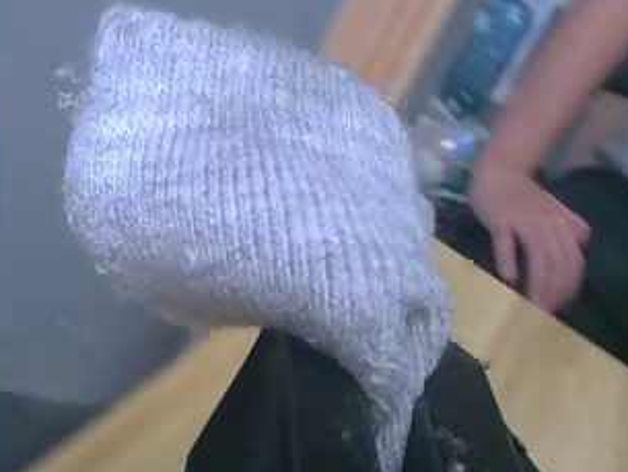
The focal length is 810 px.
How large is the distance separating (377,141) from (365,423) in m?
0.037

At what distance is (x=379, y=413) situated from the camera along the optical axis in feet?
0.224

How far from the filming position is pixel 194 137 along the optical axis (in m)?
0.084

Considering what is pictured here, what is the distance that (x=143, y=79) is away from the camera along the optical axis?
9.1cm

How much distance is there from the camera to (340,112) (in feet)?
0.310

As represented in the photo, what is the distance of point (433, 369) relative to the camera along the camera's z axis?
2.87 inches

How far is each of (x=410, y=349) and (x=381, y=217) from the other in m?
0.014

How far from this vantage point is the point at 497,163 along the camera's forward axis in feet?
2.741

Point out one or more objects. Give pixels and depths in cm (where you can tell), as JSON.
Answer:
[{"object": "grey sock", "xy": [256, 192], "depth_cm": 7.7}, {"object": "table", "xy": [608, 460]}]

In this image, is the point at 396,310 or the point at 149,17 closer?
the point at 396,310

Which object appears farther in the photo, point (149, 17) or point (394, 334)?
point (149, 17)

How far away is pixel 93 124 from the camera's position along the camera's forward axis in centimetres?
8.7

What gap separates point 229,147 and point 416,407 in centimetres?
3.3

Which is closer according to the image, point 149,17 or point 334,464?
point 334,464

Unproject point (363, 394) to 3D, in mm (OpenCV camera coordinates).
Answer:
(4, 13, 68)

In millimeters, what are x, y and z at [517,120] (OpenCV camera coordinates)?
(204, -115, 838)

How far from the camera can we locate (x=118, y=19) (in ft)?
0.322
